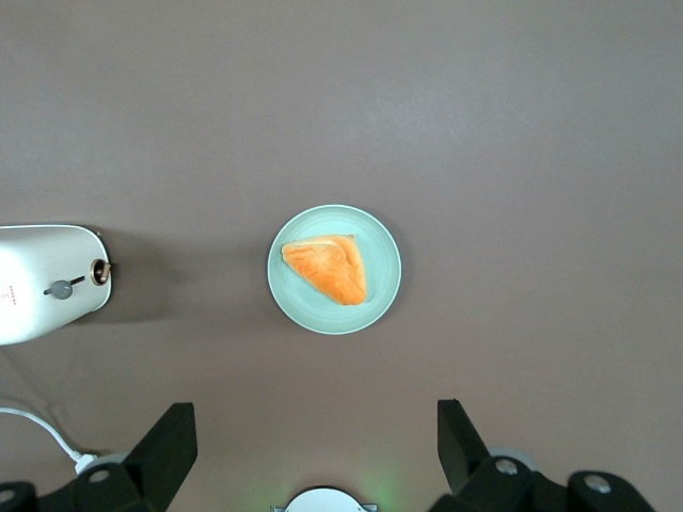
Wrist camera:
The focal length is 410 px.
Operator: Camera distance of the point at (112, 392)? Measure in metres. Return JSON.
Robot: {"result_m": 0.682}
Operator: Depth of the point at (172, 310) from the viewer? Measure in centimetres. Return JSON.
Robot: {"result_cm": 65.4}
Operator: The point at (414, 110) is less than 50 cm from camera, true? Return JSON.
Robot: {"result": false}
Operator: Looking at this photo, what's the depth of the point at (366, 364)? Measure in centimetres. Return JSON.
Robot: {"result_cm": 67.0}
